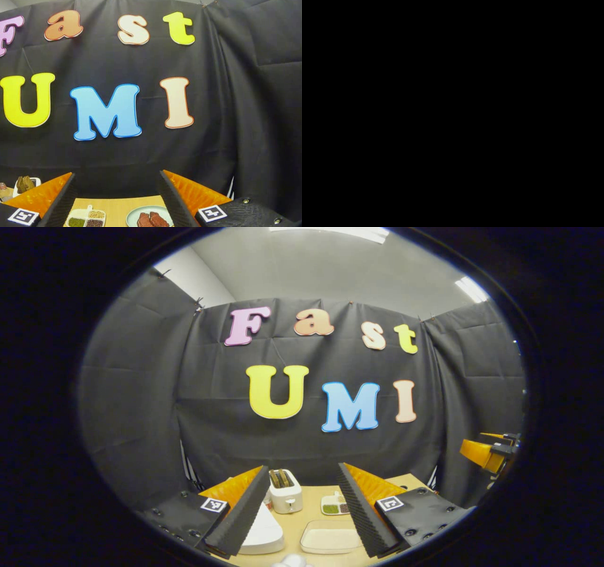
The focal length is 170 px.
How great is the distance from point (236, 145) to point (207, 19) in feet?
3.196

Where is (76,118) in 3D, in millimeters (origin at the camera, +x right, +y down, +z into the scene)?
(-360, 28, 742)

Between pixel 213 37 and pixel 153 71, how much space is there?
0.552 meters

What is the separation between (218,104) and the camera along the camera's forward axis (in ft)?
3.077

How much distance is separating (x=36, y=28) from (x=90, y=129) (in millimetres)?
742

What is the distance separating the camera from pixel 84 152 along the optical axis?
0.754m

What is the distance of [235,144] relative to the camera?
871 millimetres

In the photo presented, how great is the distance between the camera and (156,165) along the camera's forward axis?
33.30 inches

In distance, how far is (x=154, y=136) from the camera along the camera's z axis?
84.6cm

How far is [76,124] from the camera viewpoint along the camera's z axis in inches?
29.19

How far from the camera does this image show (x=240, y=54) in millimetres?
825

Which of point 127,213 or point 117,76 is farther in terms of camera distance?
point 117,76

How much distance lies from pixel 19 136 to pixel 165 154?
31.06 inches

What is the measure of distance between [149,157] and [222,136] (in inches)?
17.66

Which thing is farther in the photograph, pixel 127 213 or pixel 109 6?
pixel 109 6

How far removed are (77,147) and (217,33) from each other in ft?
3.912

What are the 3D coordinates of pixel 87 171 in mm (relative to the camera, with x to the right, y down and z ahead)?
(-313, 348, 756)

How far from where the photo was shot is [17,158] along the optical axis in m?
0.641

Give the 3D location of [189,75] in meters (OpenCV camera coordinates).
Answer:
(0.226, -0.241, 0.903)

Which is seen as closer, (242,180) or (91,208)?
(91,208)

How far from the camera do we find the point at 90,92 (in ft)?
2.487
